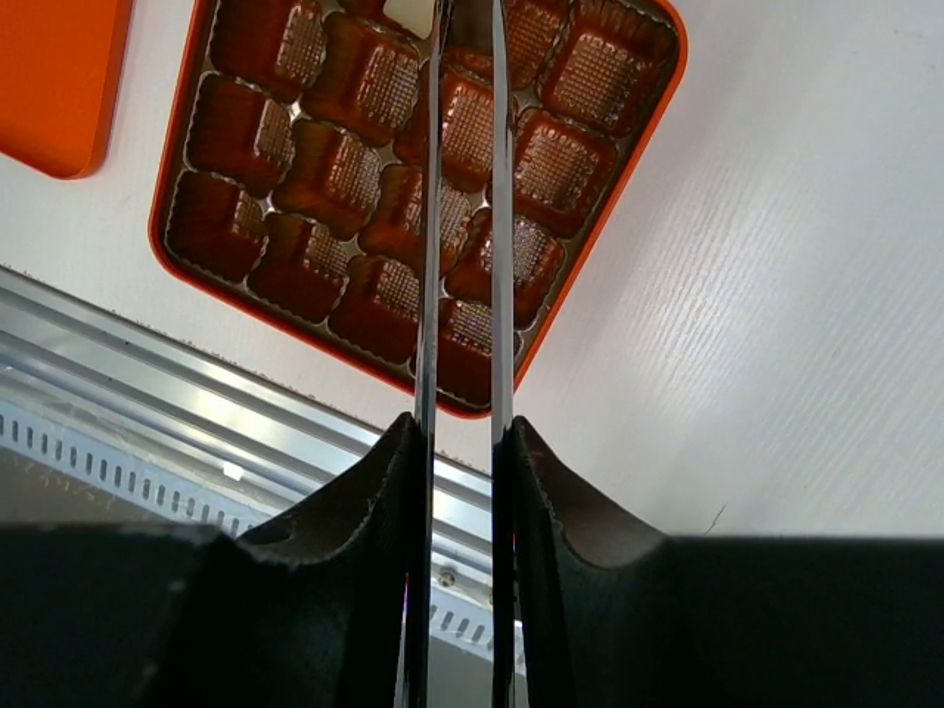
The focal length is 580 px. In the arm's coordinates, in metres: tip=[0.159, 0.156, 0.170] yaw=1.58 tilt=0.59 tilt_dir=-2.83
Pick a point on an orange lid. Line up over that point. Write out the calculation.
Orange lid: at (64, 44)
Spot straight below the gripper: (519, 315)
Offset right in the image ≈ -0.244 m
Offset up in the image ≈ 0.121 m
Image right, in the arm's axes = (cos(yaw), sin(yaw)) = (cos(1.58), sin(1.58)) = (-0.009, 1.000)
Image up, in the arm's axes = (-sin(yaw), cos(yaw)) = (-1.000, -0.009)
Move = offset right × image right + offset up × image up = -0.244 × (-0.009, 1.000) + 0.121 × (-1.000, -0.009) = (-0.119, -0.245) m
Goal = tip + move = (0.159, 0.156) + (-0.119, -0.245) = (0.040, -0.089) m
Distance to move = √((-0.119)² + (-0.245)²) = 0.272 m
Lined up already (within 0.02 m)? 0.272 ≥ 0.02, so no
